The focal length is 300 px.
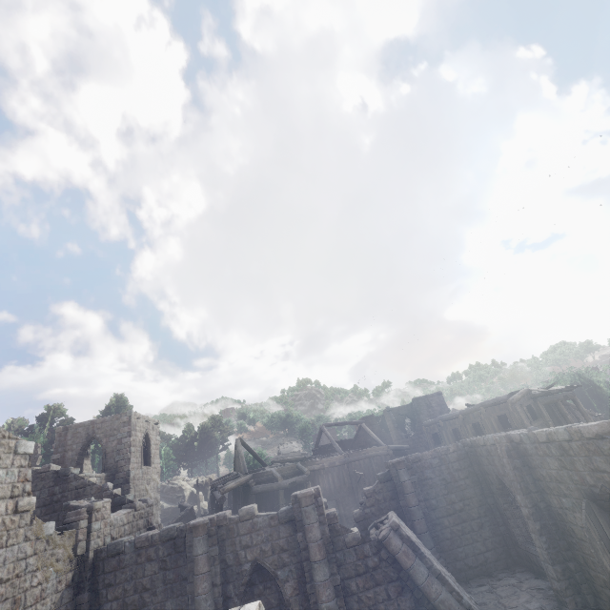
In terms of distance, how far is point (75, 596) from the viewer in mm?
12078

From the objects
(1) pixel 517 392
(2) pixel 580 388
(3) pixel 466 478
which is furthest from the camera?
(2) pixel 580 388

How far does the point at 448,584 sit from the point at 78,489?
2039 centimetres

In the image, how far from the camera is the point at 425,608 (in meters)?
11.6

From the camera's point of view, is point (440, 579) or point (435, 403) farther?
point (435, 403)

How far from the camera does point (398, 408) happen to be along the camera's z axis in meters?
42.7

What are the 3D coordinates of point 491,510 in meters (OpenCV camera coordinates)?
(10.30, 11.35, 16.86)

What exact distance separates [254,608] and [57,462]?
30.5 meters

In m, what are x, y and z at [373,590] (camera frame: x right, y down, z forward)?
(2.67, 11.17, 11.94)

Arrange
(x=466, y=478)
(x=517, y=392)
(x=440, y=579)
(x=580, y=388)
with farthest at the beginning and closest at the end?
(x=580, y=388)
(x=517, y=392)
(x=466, y=478)
(x=440, y=579)

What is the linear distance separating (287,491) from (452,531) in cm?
1366

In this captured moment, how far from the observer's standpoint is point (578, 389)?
116 feet

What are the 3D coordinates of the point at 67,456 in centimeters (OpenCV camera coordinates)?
(-1904, 1210, 2442)

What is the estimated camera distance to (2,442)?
35.1 feet

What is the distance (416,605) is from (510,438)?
25.3ft

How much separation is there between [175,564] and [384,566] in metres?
8.56

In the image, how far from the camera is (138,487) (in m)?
24.8

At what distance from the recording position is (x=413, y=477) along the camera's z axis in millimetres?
17609

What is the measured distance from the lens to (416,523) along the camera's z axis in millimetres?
16484

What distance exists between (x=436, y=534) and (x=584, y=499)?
9062 millimetres

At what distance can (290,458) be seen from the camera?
3394 centimetres

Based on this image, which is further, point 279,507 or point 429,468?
point 279,507

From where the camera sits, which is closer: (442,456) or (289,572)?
(289,572)
